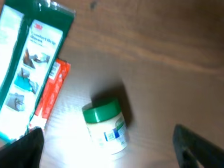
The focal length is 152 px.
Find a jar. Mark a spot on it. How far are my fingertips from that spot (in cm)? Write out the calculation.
Where the fingertips would meet: at (105, 138), depth: about 9.5 cm
Jar: at (106, 125), depth: about 24.3 cm
Forward = object depth - fingertip depth = 24.3 - 9.5 = 14.8 cm
Right of the fingertips: about 0.2 cm
Down from the fingertips: about 3.3 cm
Distance = sqrt(forward^2 + right^2 + down^2) = sqrt(14.8^2 + 0.2^2 + 3.3^2) = 15.2 cm
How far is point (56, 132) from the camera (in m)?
0.323
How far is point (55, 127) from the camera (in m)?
0.322
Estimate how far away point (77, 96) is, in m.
0.309
